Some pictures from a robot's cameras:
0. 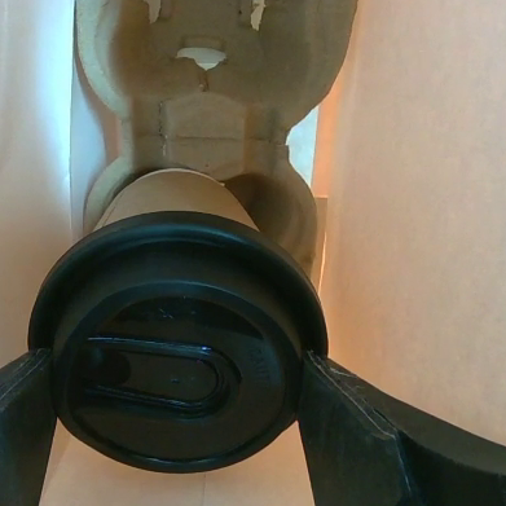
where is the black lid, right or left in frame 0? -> Left.
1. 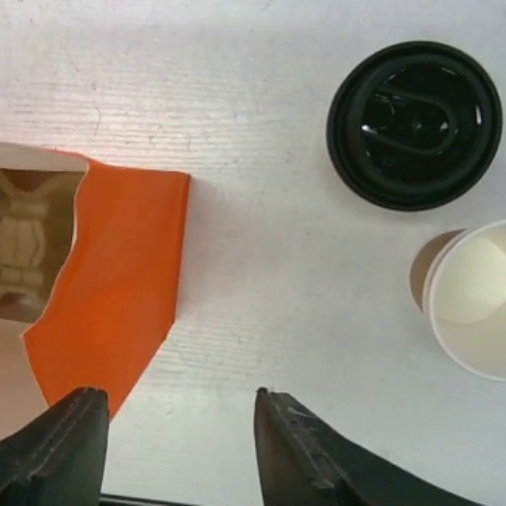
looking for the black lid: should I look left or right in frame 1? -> Right.
